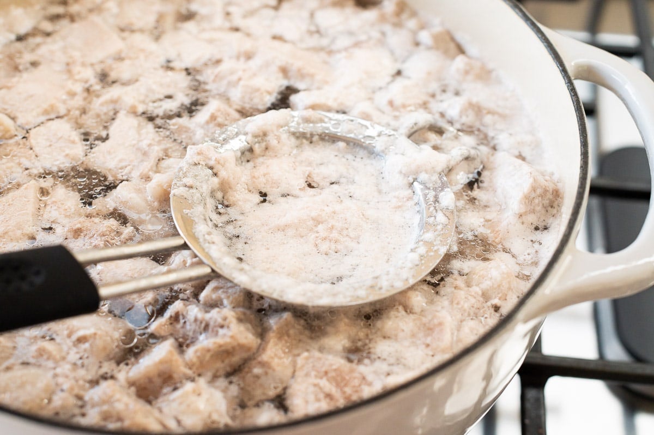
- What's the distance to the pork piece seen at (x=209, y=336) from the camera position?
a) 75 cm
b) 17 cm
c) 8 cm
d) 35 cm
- d
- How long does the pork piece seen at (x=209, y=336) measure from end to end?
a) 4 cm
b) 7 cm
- a
